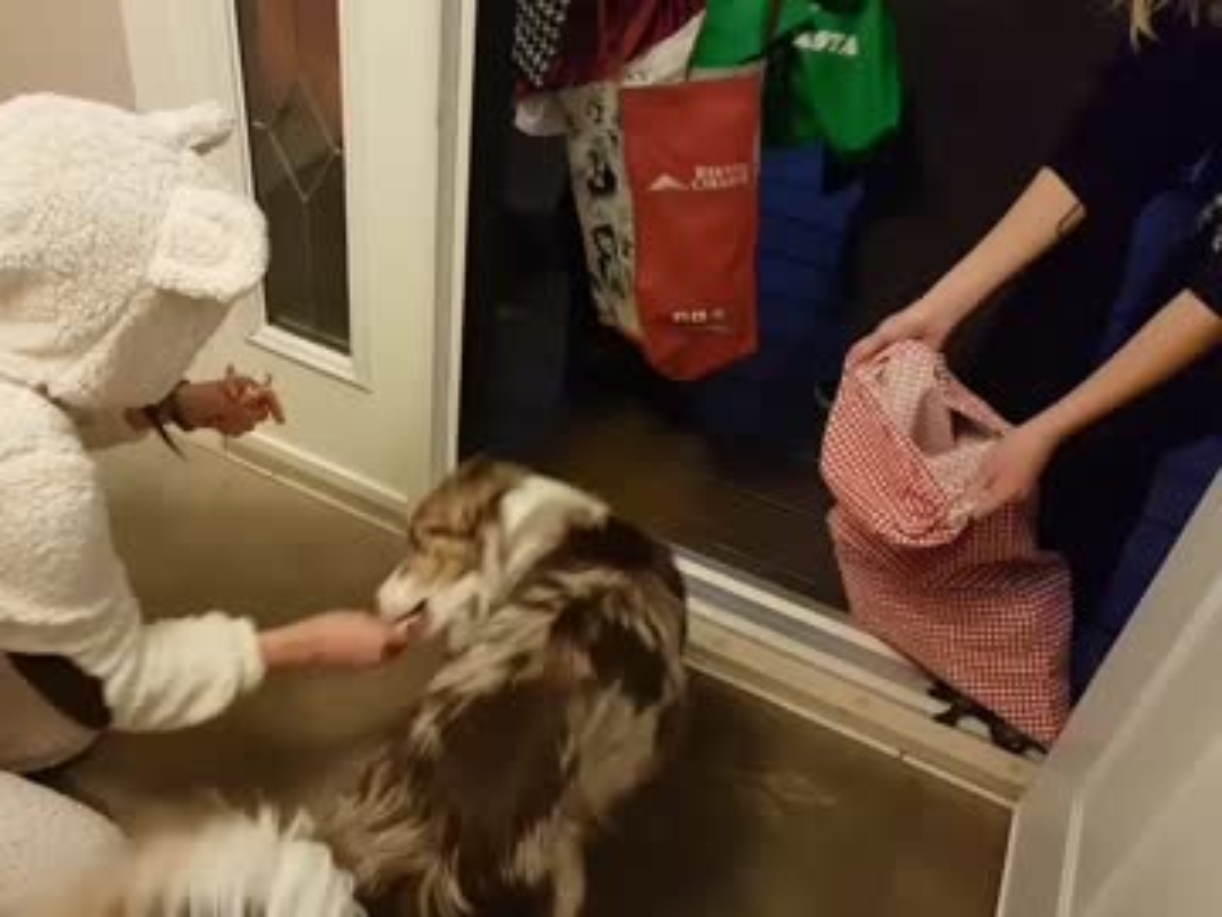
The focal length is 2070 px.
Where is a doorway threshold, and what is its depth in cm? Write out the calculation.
Position in the image: (836, 677)
Edges: (673, 555), (1023, 789)
Span in pixels = sqrt((1023 - 673)^2 + (789 - 555)^2) = 421 px
True span ≈ 51.9 cm
Distance = focal length * true span / span in pixels = 2070 * 51.9 / 421 = 255.2 cm
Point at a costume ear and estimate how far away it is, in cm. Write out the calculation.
Position in the image: (208, 246)
Edges: (151, 276), (263, 215)
Span in pixels = sqrt((263 - 151)^2 + (276 - 215)^2) = 128 px
True span ≈ 11.1 cm
Distance = focal length * true span / span in pixels = 2070 * 11.1 / 128 = 179.5 cm
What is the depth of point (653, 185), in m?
2.612
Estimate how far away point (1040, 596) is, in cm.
242.7
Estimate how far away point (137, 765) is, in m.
2.457
